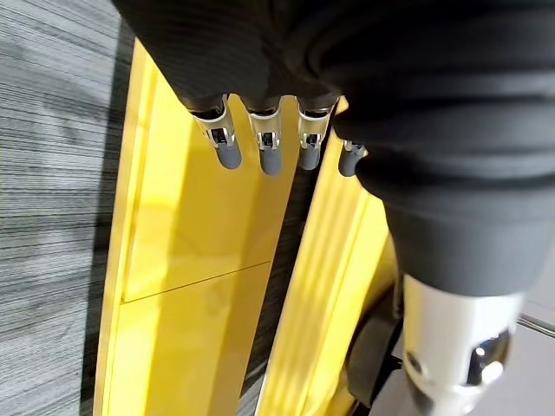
Looking at this photo, what's the depth of point 473,393? Answer in meters. Tell me briefly.
Answer: Close to 0.068 meters.
Can you tell how far point 364,143 is from the camera? Answer in meters. Tell me briefly.
Answer: Somewhere near 0.060 meters.
What's the camera's distance to point 259,133? Answer in meters. Tell me briefly.
Answer: Close to 0.149 meters.
Compute the depth of point 500,132 in camera coordinates. Answer in meters. Tell me briefly.
Answer: Estimated at 0.044 meters.
What is the distance between the camera and point 372,152? Answer in meters. Tell me briefly.
Answer: Roughly 0.062 meters from the viewpoint.
Between point 435,253 and point 173,213, which is further from where the shot was taken? Tell me briefly.
Answer: Point 173,213 lies farther out.
